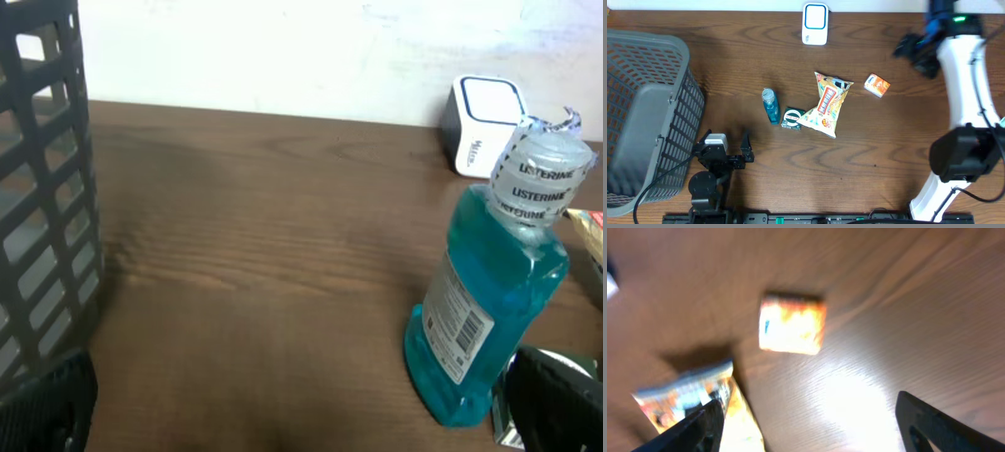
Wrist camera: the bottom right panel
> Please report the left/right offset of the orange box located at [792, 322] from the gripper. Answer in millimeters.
Left: 14 mm.
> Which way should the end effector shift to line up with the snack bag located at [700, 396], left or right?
Left.
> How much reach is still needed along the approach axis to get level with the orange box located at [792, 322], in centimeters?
About 14.0 cm.
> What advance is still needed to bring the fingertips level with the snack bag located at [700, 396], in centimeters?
About 11.5 cm.
